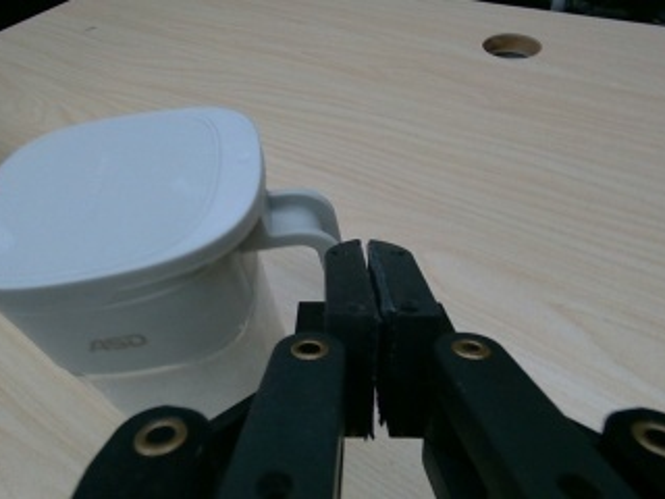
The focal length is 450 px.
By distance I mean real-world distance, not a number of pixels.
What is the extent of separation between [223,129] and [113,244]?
0.050 m

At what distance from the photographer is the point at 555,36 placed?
1.324ft

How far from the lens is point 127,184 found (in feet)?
0.392

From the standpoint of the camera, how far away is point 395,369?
0.080 metres

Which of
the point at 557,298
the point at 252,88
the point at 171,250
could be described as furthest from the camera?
the point at 252,88

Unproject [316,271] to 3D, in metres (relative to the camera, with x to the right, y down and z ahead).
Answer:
(-0.009, 0.012, 0.250)

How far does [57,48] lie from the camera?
47.7 centimetres

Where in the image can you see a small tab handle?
(300, 217)

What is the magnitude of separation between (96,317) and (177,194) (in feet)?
0.118

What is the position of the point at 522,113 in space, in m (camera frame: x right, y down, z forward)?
(0.139, -0.099, 0.330)

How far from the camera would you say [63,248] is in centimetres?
10.5

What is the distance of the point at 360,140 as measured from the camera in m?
0.325

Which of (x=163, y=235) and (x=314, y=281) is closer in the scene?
(x=163, y=235)

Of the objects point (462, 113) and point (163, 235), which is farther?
point (462, 113)

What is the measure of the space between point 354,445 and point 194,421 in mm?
144

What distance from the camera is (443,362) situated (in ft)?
0.227

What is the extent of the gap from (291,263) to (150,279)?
154 millimetres

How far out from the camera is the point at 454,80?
368 mm
